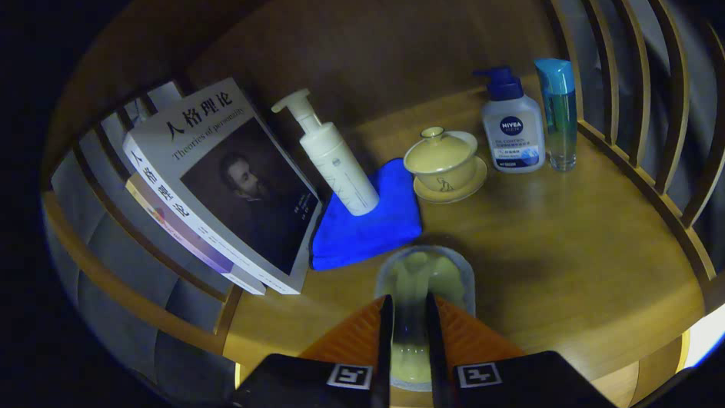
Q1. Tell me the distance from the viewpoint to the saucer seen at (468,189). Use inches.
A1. Depth: 9.8 inches.

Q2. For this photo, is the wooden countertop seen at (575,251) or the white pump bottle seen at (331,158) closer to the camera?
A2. Should be the wooden countertop.

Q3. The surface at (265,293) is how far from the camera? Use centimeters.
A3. Somewhere near 30.2 centimeters.

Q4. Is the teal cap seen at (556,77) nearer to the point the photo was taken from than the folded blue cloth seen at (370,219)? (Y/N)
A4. Y

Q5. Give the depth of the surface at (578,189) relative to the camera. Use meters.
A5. Maybe 0.187 meters.

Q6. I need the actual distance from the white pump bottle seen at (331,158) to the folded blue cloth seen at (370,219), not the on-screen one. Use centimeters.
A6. 8.7 centimeters or so.

